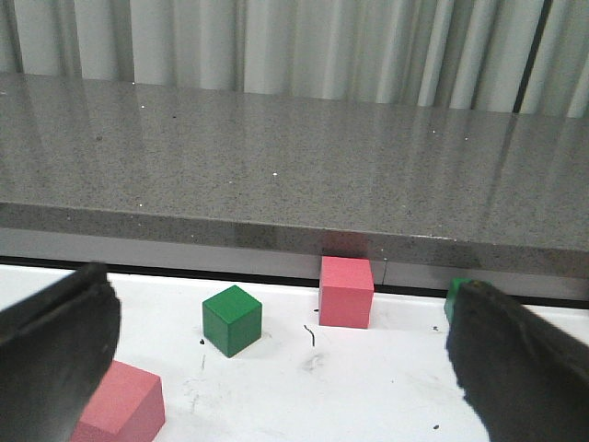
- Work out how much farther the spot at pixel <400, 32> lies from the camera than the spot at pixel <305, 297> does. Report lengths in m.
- The spot at pixel <400, 32> is farther from the camera than the spot at pixel <305, 297> by 0.464 m.
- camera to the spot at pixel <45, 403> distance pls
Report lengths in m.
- Seen from the camera, the spot at pixel <45, 403> lies at a depth of 0.073 m.
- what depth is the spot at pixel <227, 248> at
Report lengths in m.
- The photo places the spot at pixel <227, 248> at a depth of 0.589 m.
